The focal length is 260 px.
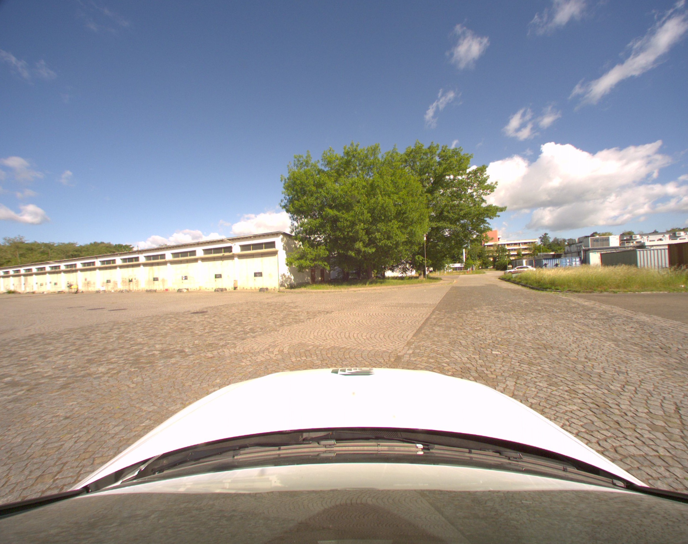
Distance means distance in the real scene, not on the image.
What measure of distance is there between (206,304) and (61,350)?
9476 millimetres

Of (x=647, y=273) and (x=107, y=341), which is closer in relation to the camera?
(x=107, y=341)

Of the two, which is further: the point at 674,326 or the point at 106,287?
the point at 106,287

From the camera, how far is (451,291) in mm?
17049

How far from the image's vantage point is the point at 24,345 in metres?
6.49

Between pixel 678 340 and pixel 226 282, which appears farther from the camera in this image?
pixel 226 282

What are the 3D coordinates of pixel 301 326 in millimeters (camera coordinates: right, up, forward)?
(-1366, -1606, 7503)

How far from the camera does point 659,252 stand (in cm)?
2045

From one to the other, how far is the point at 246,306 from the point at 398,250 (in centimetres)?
1443

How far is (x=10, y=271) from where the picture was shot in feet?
182

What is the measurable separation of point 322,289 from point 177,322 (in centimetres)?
1472

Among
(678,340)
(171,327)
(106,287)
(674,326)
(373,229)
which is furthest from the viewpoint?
(106,287)

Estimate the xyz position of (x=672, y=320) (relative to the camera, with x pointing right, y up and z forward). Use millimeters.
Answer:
(8354, -1265, 6639)

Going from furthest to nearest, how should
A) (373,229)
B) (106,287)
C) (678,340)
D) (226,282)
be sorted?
(106,287) → (226,282) → (373,229) → (678,340)

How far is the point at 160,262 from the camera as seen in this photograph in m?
33.5

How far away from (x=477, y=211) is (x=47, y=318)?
34.6m

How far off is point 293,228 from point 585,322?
21836 mm

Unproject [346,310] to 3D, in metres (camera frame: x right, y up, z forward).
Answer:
(-0.09, -1.55, 10.03)

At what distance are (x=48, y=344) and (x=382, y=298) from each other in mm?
12495

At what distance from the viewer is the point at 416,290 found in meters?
19.0

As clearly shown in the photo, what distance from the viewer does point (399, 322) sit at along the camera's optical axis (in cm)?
752

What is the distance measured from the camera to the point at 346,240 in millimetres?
25199

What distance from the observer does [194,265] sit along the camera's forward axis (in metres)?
31.0
